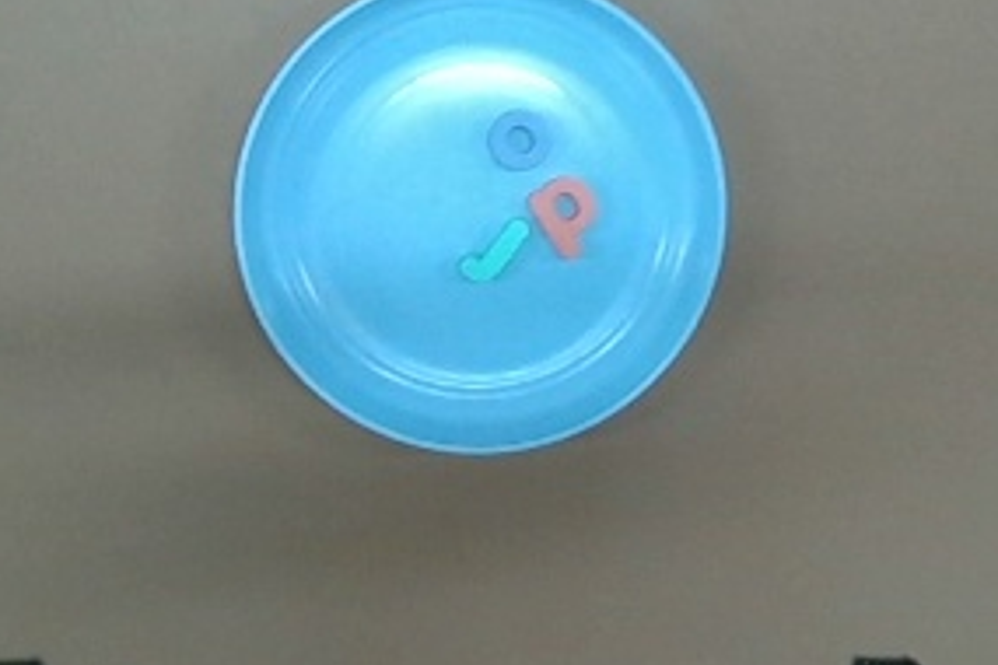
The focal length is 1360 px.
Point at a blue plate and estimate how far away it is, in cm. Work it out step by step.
Pixel: (477, 194)
Opposite edges: (236, 211), (726, 211)
Apparent size = 726 - 236 = 490 px
Actual size ≈ 19.8 cm
Depth = focal length · actual size / apparent size = 1360 · 19.8 / 490 = 55.0 cm
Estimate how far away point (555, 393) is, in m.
0.565
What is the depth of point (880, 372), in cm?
59.6
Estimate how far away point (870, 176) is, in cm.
58.7
